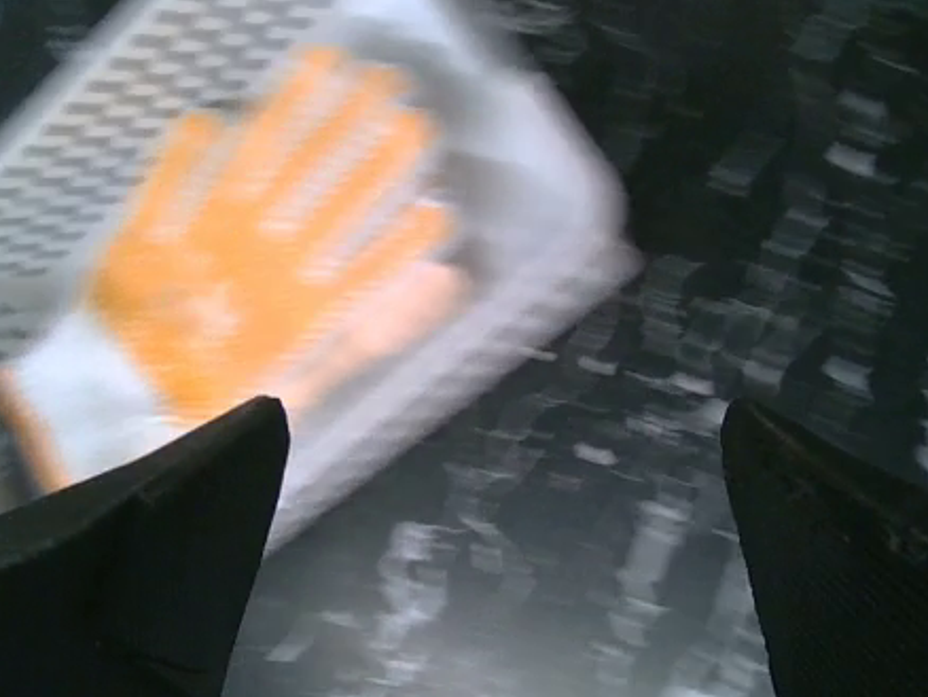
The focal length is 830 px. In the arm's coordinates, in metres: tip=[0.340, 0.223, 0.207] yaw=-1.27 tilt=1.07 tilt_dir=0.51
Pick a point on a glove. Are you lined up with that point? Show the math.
Glove: at (274, 263)
Going straight down, the gripper lands at: (687, 433)
Error right in the image ≈ -0.168 m
Error up in the image ≈ 0.072 m
Image right, in the arm's axes = (cos(yaw), sin(yaw)) = (cos(-1.27), sin(-1.27)) = (0.296, -0.955)
Image up, in the arm's axes = (-sin(yaw), cos(yaw)) = (0.955, 0.296)
Move = error right · image right + error up · image up = -0.168 · (0.296, -0.955) + 0.072 · (0.955, 0.296) = (0.019, 0.182) m
Goal = tip + move = (0.340, 0.223) + (0.019, 0.182) = (0.359, 0.405) m
Length of the move = √(0.019² + 0.182²) = 0.183 m
Lined up (within 0.02 m)? 0.183 ≥ 0.02, so no
